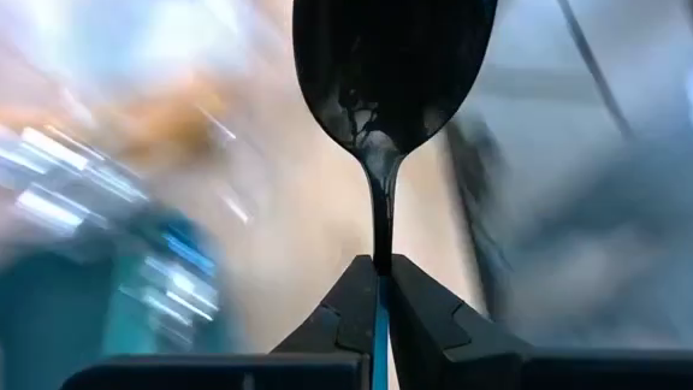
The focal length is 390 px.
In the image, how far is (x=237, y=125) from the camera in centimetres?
38.4

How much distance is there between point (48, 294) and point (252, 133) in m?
0.211

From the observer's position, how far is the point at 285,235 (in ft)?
1.144

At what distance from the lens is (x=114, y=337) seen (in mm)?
262

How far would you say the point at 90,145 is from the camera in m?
0.338

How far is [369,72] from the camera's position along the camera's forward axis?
97 mm

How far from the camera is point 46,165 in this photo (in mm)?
320

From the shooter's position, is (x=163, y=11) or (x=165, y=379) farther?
(x=163, y=11)

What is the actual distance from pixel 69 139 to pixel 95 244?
0.445 ft

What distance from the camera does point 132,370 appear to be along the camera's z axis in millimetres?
34

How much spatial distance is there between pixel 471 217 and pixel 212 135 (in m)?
0.271

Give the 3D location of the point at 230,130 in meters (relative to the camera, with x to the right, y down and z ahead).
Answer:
(-0.113, -0.063, 0.381)

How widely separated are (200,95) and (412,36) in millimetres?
341

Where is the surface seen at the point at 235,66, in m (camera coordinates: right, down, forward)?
(-0.118, -0.136, 0.415)

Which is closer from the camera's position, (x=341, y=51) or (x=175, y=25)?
(x=341, y=51)

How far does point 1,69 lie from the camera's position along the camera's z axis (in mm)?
352

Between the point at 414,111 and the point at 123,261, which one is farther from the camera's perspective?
the point at 123,261

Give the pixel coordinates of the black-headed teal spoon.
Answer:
(391, 76)
